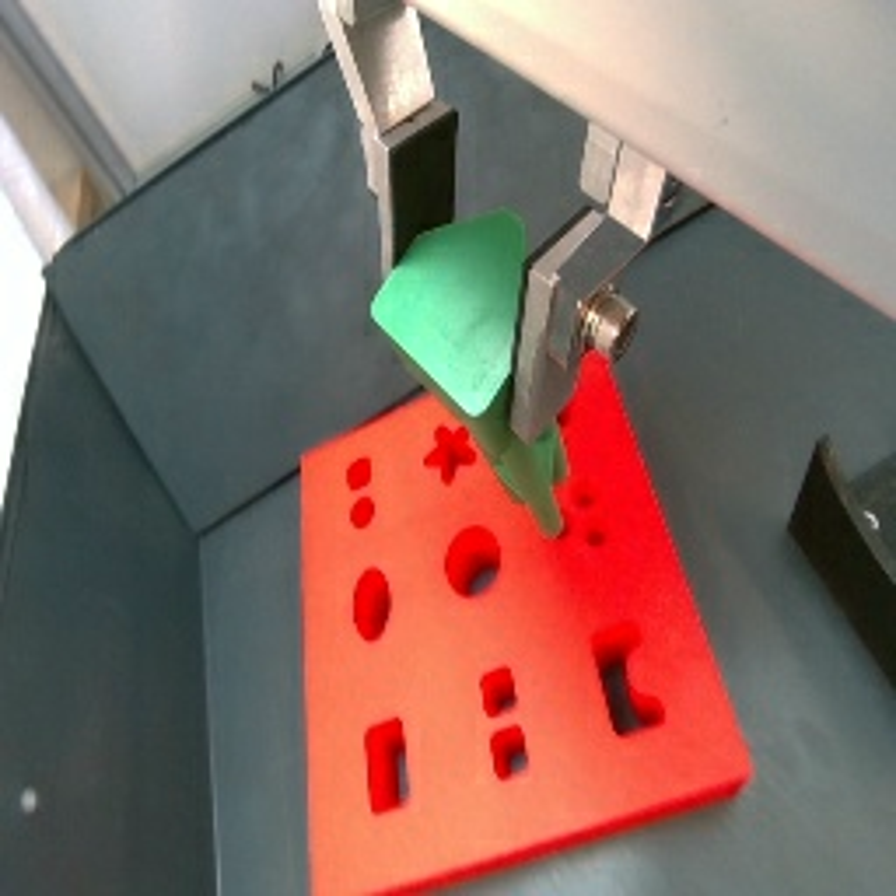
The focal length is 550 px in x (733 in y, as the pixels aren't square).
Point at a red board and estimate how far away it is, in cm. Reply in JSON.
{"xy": [484, 691], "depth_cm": 31.4}
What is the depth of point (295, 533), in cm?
46.0
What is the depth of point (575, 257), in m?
0.108
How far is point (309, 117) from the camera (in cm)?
43.4
